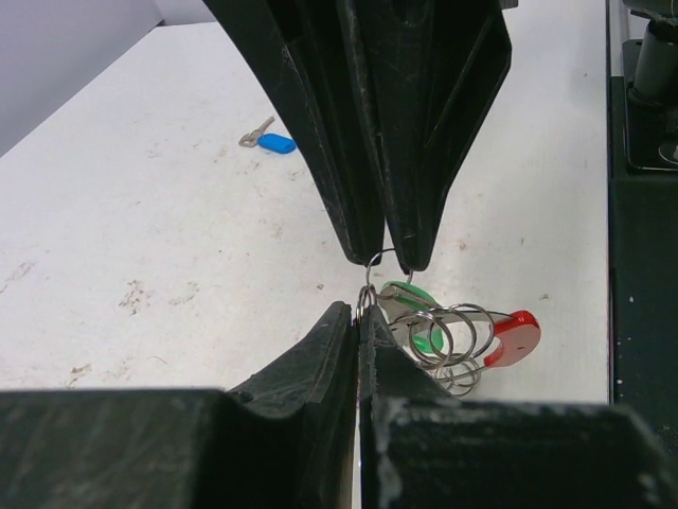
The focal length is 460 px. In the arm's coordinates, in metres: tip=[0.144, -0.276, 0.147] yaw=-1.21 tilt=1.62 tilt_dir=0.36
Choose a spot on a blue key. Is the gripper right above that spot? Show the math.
Blue key: pixel (274, 142)
Where the gripper would land: (411, 456)
Error right in the picture ≈ -0.129 m
Error up in the picture ≈ 0.319 m
Picture right, in the arm's axes = (cos(yaw), sin(yaw)) = (cos(-1.21), sin(-1.21)) = (0.353, -0.936)
Picture up, in the arm's axes = (-sin(yaw), cos(yaw)) = (0.936, 0.353)
Move = error right × picture right + error up × picture up = -0.129 × (0.353, -0.936) + 0.319 × (0.936, 0.353) = (0.253, 0.233) m
Goal = tip + move = (0.144, -0.276) + (0.253, 0.233) = (0.397, -0.043) m
Distance to move = √(0.253² + 0.233²) = 0.344 m
Lined up (within 0.02 m)? 0.344 ≥ 0.02, so no
